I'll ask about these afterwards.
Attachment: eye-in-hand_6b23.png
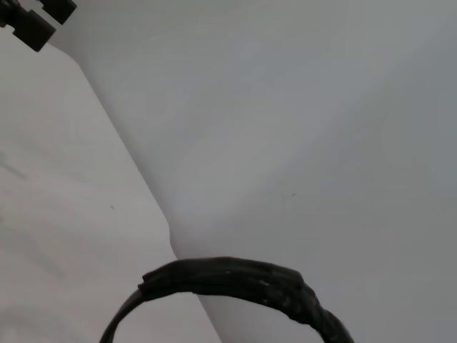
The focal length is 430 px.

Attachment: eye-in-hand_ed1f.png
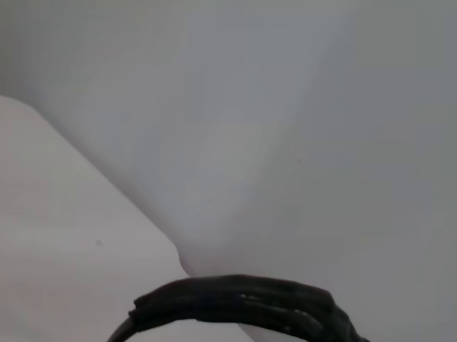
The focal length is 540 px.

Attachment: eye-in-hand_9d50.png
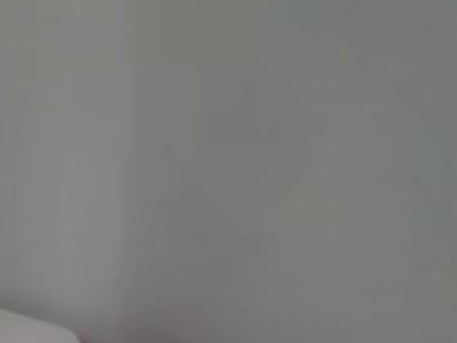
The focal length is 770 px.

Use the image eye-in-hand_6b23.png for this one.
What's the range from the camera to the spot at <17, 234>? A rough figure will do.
0.35 meters.

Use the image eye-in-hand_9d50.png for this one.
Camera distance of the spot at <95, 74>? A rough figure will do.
0.57 meters.

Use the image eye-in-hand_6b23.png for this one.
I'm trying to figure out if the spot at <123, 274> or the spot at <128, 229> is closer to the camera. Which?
The spot at <123, 274>.

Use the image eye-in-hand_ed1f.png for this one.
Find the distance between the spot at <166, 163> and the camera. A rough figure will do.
0.63 meters.

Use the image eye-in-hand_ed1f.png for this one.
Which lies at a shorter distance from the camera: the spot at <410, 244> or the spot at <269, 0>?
The spot at <410, 244>.

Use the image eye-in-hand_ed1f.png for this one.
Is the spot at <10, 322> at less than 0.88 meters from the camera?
Yep.

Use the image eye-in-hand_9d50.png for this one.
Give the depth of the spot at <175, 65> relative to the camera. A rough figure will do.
0.53 meters.

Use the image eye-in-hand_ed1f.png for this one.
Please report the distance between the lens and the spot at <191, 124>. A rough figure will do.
0.60 meters.

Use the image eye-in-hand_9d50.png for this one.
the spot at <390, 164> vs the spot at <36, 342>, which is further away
The spot at <36, 342>.

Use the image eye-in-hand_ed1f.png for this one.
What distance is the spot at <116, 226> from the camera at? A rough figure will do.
0.57 meters.

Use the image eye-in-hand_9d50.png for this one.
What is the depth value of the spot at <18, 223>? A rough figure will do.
0.65 meters.

